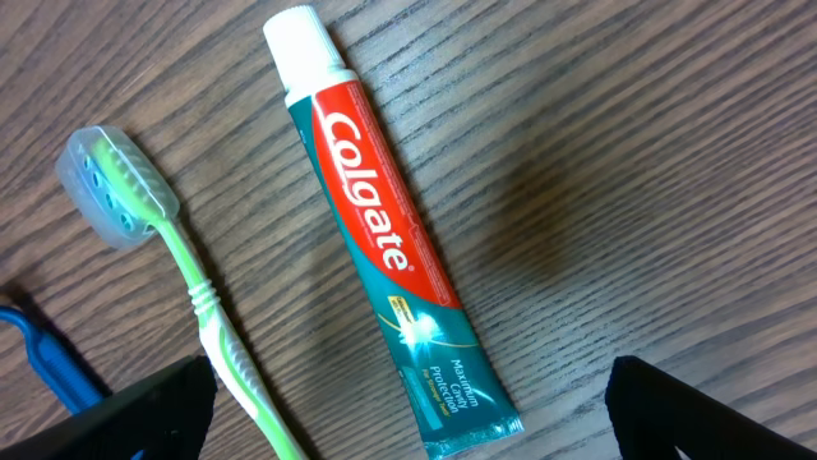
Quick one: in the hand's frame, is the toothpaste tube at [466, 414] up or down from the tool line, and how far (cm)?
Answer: Down by 4.0 cm.
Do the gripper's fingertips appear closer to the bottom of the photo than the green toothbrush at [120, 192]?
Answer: Yes.
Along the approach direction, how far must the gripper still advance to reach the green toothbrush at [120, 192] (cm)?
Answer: 4.9 cm.
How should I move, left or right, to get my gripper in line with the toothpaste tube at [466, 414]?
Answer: Right.
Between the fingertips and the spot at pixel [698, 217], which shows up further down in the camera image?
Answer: The fingertips.
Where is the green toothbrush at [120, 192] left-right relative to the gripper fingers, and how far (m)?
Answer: Left by 0.089 m.
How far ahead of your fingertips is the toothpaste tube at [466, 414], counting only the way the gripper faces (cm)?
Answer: 2.5 cm.
